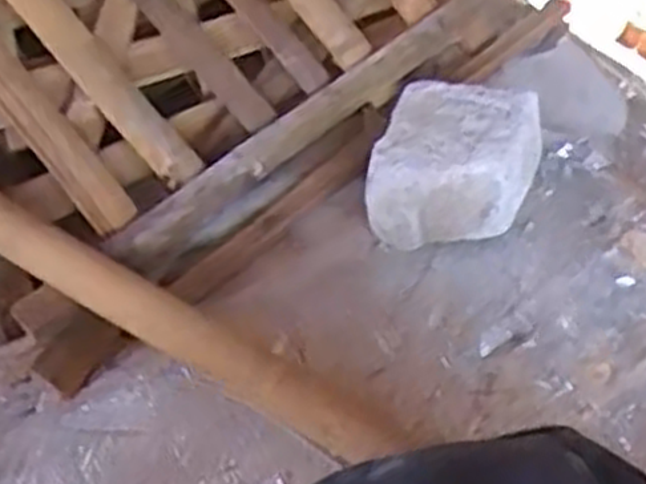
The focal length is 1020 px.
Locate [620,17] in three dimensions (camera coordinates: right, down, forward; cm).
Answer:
(58.2, -43.9, 192.3)

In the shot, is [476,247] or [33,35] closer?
[476,247]

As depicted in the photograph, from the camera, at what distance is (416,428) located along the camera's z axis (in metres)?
0.711

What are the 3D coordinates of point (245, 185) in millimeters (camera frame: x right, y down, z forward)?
(-62, -46, 833)

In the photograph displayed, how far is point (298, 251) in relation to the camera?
844mm

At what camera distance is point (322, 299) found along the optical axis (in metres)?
0.795

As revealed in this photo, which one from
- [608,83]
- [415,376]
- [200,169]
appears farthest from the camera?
[608,83]

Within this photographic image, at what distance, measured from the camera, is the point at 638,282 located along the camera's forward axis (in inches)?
30.07

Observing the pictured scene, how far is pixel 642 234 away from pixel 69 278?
0.438 meters

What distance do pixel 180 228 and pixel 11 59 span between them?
207mm

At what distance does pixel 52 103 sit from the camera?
832 millimetres

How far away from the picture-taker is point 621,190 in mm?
829

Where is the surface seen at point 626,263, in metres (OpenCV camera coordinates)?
(0.237, 0.018, 0.777)

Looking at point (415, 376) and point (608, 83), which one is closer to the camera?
point (415, 376)

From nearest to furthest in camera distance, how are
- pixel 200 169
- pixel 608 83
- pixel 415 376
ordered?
pixel 415 376 < pixel 200 169 < pixel 608 83

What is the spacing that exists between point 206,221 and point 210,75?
0.466 feet

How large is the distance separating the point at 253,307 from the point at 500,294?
191 mm

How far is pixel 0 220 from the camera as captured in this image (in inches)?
30.27

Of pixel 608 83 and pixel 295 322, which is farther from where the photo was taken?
pixel 608 83

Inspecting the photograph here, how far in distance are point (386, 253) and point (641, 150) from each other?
9.75 inches

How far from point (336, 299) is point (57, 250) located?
0.678ft

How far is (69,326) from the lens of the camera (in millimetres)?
775

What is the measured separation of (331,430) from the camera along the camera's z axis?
0.687m
